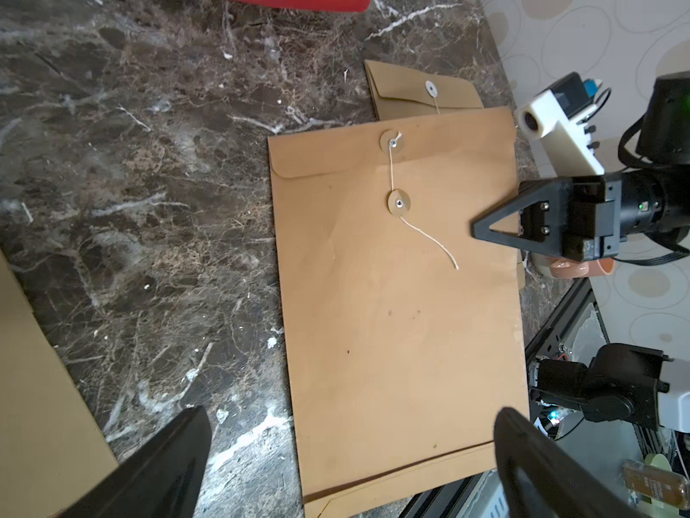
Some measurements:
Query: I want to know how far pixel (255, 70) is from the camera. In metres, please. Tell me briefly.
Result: From the viewpoint of this photo, pixel (255, 70) is 0.286 metres away.
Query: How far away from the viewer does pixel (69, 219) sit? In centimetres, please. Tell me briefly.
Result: Pixel (69, 219) is at a depth of 19.9 centimetres.
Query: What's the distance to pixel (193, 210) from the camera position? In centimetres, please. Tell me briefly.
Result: The distance from the camera to pixel (193, 210) is 23.9 centimetres.
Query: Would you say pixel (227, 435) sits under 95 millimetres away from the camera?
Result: nope
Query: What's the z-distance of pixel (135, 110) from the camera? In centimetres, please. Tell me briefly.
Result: The depth of pixel (135, 110) is 22.9 centimetres.
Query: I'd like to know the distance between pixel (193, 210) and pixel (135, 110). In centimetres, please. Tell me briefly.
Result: The distance separating pixel (193, 210) and pixel (135, 110) is roughly 8.3 centimetres.
